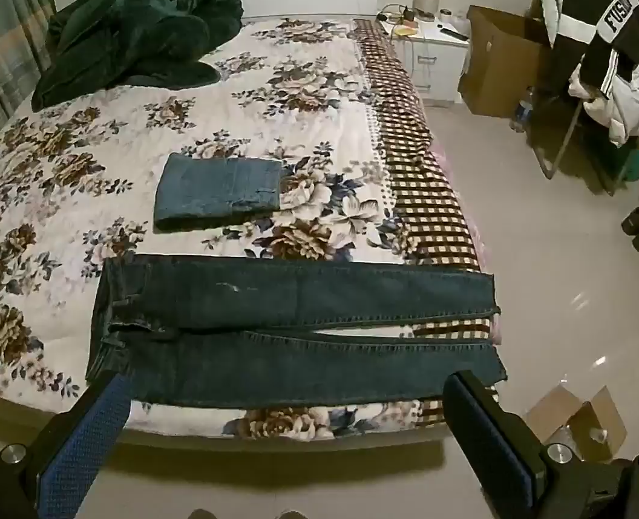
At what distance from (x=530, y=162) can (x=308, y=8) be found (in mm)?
1485

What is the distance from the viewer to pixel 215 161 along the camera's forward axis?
94.1cm

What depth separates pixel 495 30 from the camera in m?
1.551

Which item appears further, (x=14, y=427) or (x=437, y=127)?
(x=437, y=127)

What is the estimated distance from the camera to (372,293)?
0.782 meters

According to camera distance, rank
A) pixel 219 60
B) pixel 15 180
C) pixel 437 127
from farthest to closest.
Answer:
pixel 437 127 → pixel 219 60 → pixel 15 180

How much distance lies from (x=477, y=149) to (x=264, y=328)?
165.8cm

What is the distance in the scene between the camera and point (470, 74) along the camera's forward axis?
75.32 inches

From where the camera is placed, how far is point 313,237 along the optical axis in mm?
849

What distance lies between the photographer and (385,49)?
1.428m

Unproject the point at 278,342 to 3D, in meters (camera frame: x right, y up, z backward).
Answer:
(-0.081, -0.165, -0.729)

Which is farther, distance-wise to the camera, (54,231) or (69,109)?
(69,109)

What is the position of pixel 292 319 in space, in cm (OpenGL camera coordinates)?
(-5.4, -12.1, -74.5)

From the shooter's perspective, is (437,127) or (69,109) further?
(437,127)

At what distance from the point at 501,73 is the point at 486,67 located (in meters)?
0.097

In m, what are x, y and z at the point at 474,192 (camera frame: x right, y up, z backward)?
(0.751, 0.323, -1.676)

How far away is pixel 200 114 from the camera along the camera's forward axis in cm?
112.2

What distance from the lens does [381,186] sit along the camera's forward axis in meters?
0.945

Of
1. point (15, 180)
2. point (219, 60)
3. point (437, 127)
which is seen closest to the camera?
point (15, 180)

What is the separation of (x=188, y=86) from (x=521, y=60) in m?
1.717

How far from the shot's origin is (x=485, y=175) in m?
1.745

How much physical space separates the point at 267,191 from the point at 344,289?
30.6 cm

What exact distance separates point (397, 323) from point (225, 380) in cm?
36.6
